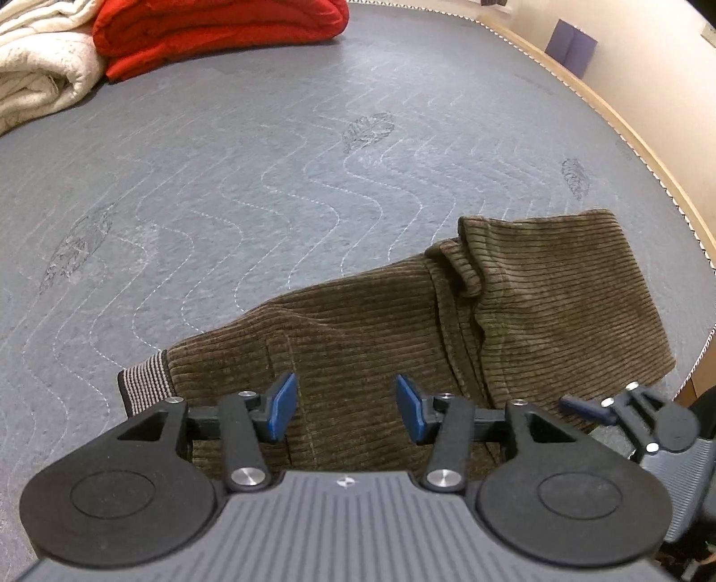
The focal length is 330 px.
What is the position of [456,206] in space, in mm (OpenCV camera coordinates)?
(119, -114, 380)

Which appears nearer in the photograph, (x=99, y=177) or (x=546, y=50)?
(x=99, y=177)

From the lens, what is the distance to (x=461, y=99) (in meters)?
0.550

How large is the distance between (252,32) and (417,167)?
55.6 cm

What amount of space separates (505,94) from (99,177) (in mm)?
811

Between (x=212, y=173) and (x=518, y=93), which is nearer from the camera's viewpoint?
(x=212, y=173)

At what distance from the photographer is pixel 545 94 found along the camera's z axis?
2.248ft

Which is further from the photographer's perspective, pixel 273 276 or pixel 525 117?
pixel 525 117

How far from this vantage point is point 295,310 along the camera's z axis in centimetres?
23.9

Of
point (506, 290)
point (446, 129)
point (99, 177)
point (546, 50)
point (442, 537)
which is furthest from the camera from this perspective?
point (546, 50)

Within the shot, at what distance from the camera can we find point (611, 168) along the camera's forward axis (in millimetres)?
544

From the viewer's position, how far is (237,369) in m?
0.209

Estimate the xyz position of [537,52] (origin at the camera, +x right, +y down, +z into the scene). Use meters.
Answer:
(0.712, -0.982, 0.899)

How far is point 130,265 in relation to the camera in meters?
0.284

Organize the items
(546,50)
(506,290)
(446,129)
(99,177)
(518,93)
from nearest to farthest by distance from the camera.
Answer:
(506,290) → (99,177) → (446,129) → (518,93) → (546,50)

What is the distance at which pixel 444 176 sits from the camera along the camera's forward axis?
1.336ft

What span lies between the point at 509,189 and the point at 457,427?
16.89 inches

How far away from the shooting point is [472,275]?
255mm

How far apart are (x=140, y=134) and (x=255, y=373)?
1.465 ft

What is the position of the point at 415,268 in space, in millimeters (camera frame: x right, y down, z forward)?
(48, -27, 268)

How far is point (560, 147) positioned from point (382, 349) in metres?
0.594

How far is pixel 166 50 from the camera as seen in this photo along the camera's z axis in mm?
489

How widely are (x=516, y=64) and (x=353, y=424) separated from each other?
3.779 ft
